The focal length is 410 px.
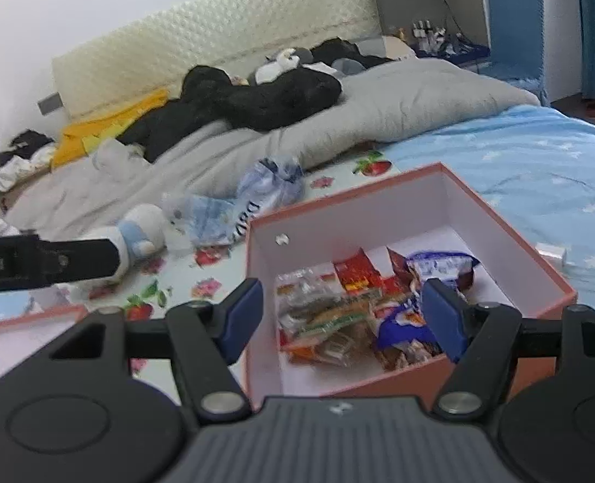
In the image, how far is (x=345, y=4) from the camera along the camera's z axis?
6.189 feet

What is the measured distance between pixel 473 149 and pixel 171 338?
855 mm

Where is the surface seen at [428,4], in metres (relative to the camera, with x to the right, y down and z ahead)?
(0.732, -1.350, 1.936)

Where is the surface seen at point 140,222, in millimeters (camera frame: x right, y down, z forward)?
(-321, -32, 779)

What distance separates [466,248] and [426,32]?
1.947 m

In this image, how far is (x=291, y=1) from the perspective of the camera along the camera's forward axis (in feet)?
6.060

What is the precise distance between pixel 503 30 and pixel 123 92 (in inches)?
78.14

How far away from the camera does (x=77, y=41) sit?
6.018 feet

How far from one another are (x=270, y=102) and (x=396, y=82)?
14.85 inches

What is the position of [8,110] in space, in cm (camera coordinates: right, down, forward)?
(-182.7, -72.6, 193.9)

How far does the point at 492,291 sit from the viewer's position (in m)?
0.483

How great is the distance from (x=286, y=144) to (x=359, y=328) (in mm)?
582

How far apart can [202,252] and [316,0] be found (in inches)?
66.82

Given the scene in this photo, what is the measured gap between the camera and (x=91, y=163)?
128.0cm

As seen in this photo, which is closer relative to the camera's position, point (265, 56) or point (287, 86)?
point (287, 86)

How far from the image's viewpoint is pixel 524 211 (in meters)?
0.590

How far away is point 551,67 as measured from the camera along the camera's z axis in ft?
6.019

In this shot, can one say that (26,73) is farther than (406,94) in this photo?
Yes

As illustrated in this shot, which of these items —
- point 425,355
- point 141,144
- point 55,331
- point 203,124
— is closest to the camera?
point 425,355

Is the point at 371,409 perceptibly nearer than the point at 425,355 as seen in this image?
Yes

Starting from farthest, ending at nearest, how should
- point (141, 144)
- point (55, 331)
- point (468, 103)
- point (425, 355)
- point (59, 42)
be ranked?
point (59, 42) → point (141, 144) → point (468, 103) → point (55, 331) → point (425, 355)

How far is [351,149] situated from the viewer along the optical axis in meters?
0.981

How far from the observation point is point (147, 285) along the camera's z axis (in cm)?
74.3
